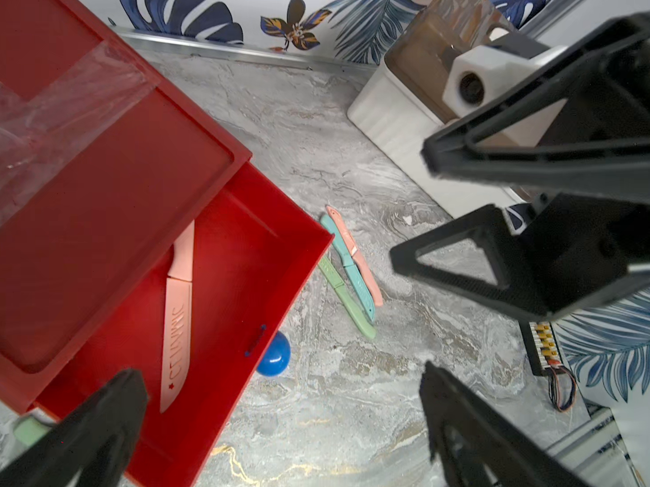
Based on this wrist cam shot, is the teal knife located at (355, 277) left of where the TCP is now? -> No
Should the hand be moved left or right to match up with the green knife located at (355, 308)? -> Horizontally, the green knife located at (355, 308) is offset from the gripper to the right.
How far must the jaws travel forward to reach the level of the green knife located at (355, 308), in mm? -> The along-axis distance from the fingertips to the green knife located at (355, 308) works out to 287 millimeters.
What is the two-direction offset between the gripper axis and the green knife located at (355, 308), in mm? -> The in-plane displacement from the gripper axis to the green knife located at (355, 308) amounts to 108 millimeters right and 234 millimeters down.
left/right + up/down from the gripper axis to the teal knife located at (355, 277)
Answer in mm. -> In the gripper frame, pointing the fingers straight at the teal knife located at (355, 277) calls for a shift of 112 millimeters right and 207 millimeters down.
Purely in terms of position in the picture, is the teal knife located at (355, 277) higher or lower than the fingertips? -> The teal knife located at (355, 277) is higher in the picture.
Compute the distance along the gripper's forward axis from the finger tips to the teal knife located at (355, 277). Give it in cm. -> The gripper's remaining advance to be level with the teal knife located at (355, 277) is 32.4 centimeters.
